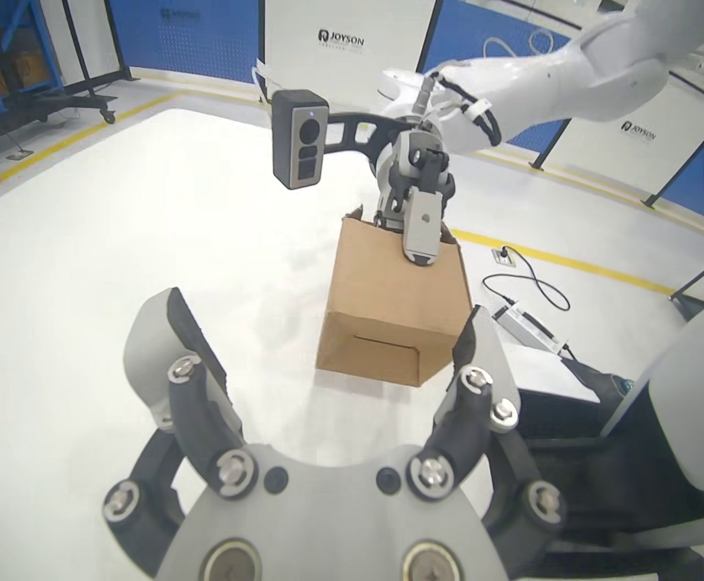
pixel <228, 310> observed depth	0.256m
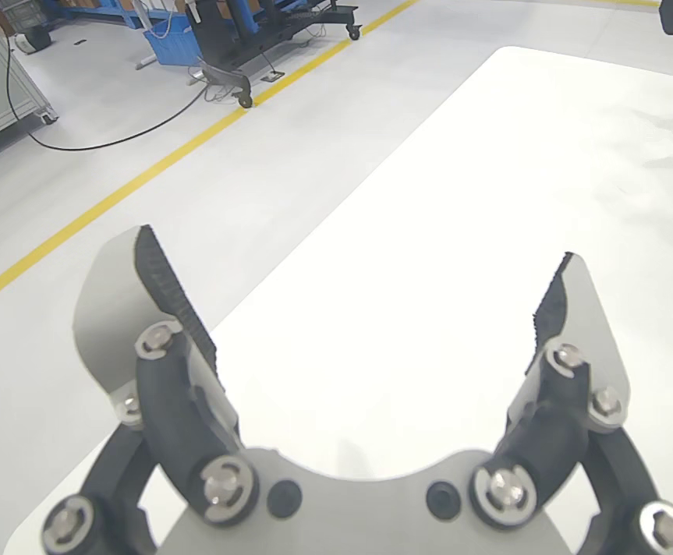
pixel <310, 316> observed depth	0.385m
